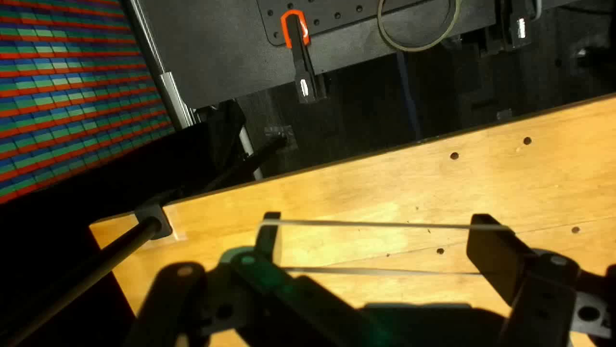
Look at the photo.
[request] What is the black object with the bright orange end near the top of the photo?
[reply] It looks like a clamp with an orange tip.
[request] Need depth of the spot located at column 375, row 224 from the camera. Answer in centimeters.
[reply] The camera is 47.0 centimeters from the spot located at column 375, row 224.
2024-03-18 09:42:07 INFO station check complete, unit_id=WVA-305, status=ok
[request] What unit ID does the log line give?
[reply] WVA-305
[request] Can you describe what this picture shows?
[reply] A dark gripper with a pale band stretched between its fingers is seen over a light wooden board, with a dark table, an orange-tipped clamp and a colourful striped surface beyond.
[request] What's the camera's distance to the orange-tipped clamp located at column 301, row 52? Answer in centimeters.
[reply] About 53.6 centimeters.
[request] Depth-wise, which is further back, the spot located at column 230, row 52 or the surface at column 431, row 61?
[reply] That would be the surface at column 431, row 61.
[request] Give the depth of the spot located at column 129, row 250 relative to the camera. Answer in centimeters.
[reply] It's 47.3 centimeters away.
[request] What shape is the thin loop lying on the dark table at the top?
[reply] It is rounded, like a ring.
